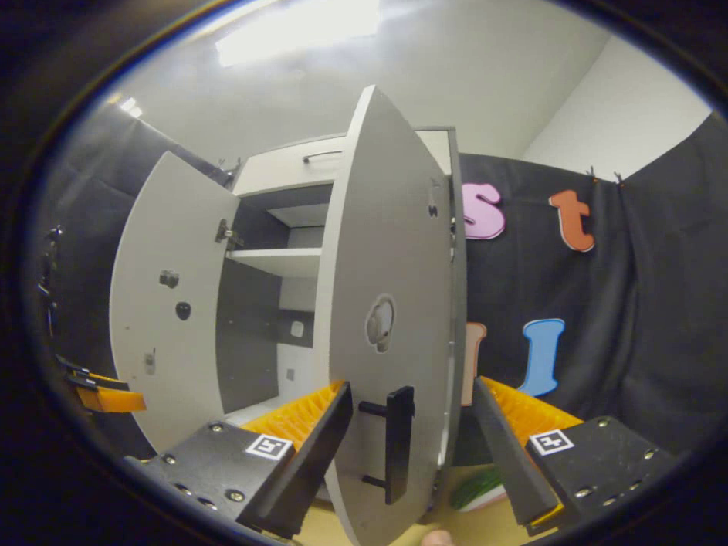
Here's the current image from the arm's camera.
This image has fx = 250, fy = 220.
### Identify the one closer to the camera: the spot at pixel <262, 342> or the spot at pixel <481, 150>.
The spot at pixel <262, 342>.

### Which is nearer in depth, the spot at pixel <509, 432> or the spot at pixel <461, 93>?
The spot at pixel <509, 432>.

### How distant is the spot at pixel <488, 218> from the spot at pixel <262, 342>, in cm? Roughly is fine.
80 centimetres.

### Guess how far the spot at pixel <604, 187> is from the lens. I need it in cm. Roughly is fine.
62 centimetres.

